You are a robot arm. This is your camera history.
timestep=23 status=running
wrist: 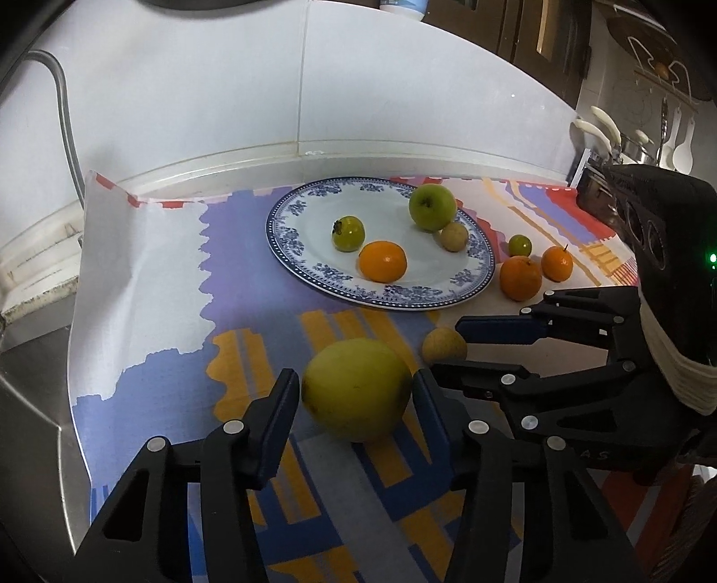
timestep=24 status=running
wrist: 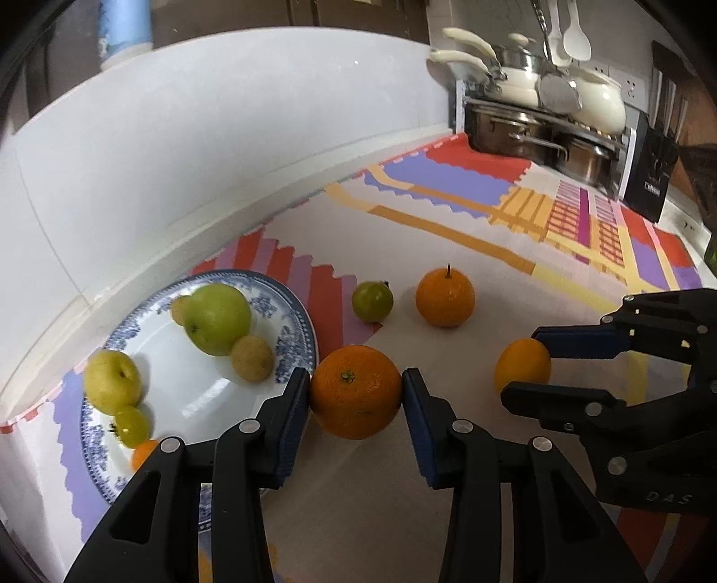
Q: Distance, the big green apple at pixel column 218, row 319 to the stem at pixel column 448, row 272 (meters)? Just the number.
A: 0.145
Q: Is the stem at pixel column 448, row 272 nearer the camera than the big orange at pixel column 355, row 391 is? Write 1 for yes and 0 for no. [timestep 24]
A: 0
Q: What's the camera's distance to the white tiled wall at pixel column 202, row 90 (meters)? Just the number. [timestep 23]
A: 0.179
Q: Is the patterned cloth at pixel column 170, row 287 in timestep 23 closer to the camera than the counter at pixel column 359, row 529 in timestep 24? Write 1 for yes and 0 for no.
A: 0
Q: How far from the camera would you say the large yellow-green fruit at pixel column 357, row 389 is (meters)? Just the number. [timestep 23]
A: 0.102
